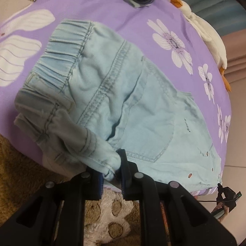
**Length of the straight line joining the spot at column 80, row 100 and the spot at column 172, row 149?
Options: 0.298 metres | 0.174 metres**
0.174 metres

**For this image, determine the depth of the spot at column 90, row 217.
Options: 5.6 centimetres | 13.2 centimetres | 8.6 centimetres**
13.2 centimetres

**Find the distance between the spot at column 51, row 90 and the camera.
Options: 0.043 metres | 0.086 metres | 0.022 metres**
0.086 metres

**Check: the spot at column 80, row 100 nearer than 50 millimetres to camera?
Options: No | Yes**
No

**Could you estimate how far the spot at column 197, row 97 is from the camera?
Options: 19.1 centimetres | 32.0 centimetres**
32.0 centimetres

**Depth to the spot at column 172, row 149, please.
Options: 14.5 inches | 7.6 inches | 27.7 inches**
7.6 inches

